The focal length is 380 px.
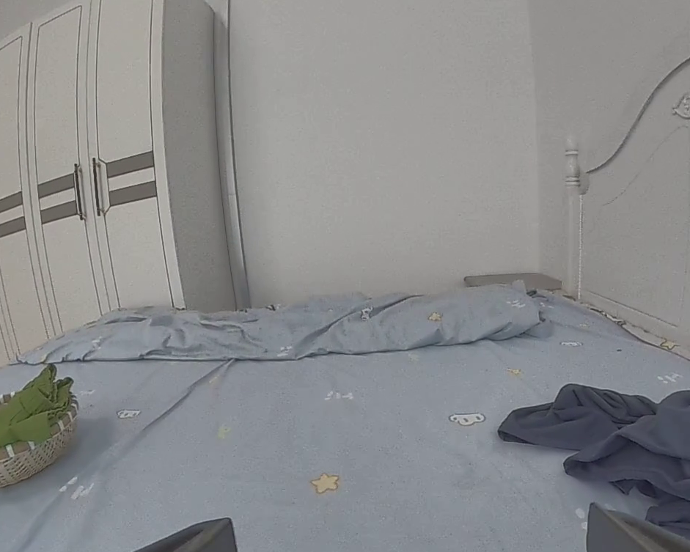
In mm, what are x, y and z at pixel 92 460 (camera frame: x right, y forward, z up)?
(-386, 476, -255)

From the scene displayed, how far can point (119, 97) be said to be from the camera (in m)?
1.453

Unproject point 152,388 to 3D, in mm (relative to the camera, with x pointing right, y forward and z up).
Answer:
(-422, 762, -228)

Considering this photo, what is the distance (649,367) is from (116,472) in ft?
3.064

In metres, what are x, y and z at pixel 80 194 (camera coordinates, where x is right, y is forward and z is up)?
(-1.169, 1.530, 0.384)

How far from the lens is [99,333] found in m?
1.104

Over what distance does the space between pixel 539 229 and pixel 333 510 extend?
71.65 inches

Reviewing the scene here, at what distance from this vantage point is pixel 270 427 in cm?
55.8

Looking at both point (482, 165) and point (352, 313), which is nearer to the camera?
point (352, 313)

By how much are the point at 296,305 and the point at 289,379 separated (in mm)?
431

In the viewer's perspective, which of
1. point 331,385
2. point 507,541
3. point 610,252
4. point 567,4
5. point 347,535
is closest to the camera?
point 507,541

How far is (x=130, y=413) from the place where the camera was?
64.2 centimetres

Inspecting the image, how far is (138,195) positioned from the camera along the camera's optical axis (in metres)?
1.497

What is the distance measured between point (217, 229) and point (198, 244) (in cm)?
20.8

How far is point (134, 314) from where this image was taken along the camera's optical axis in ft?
4.223

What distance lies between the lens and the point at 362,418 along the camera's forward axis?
0.557 metres

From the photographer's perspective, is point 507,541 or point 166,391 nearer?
point 507,541

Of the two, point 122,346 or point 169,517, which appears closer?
point 169,517

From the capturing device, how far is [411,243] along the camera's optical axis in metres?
1.887

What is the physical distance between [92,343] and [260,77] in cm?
150.4

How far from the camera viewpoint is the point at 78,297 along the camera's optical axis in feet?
5.262

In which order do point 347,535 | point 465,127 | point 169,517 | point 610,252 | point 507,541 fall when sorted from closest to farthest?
1. point 507,541
2. point 347,535
3. point 169,517
4. point 610,252
5. point 465,127

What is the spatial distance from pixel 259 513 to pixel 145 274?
1.421m
